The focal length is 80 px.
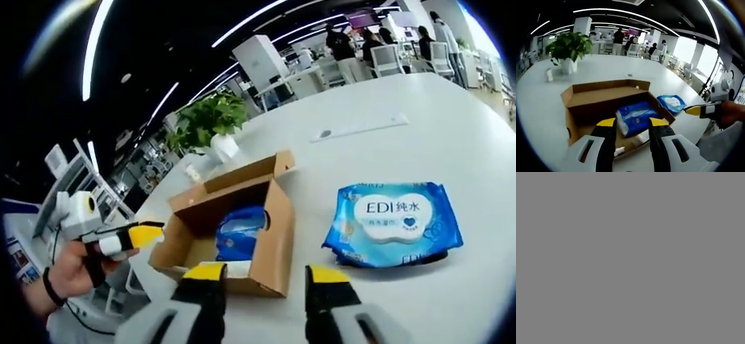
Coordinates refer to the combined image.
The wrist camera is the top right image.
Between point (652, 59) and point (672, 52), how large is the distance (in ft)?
9.812

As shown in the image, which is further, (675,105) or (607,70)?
(607,70)

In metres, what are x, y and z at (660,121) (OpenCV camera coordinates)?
(0.037, 0.049, 0.091)

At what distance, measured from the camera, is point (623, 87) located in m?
0.385

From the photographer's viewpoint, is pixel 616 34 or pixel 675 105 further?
pixel 616 34

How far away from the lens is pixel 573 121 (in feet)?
0.513

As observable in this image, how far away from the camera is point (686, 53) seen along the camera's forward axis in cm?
381.7

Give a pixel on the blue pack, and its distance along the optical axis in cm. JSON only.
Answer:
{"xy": [634, 116], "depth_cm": 21.4}

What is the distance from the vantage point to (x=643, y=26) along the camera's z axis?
4.987 meters

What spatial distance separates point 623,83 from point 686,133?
41.3 centimetres

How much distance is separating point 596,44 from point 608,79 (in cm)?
283.5

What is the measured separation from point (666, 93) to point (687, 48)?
5.406 m

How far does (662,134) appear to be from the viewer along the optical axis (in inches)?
2.43

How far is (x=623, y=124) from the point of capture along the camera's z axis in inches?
8.02

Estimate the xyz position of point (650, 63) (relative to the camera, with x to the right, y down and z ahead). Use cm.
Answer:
(23.2, -30.9, 99.9)

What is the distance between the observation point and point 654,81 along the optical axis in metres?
0.573

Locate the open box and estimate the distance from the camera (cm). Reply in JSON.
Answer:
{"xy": [605, 104], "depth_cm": 20.9}

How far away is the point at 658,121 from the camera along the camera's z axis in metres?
0.092

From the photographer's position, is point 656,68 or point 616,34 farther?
point 616,34
